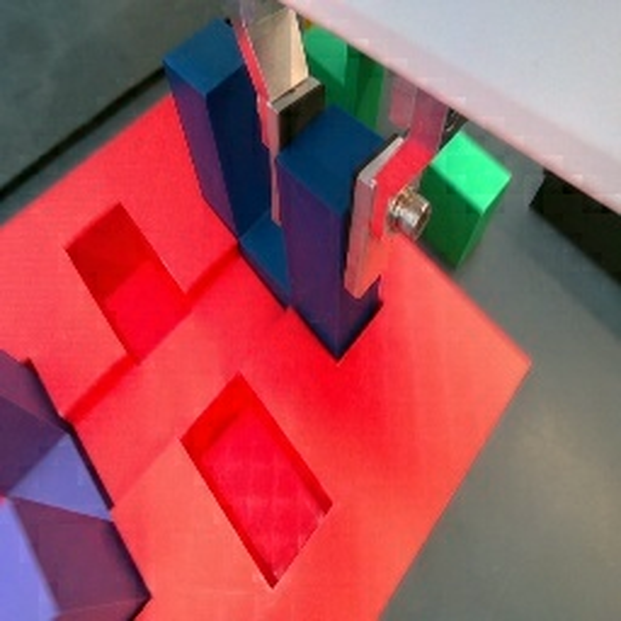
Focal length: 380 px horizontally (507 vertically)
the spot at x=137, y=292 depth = 23.5 cm.
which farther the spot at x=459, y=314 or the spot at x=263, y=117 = The spot at x=459, y=314.
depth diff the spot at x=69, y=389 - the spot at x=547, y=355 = -6.0 cm.
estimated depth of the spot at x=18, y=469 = 16.2 cm.
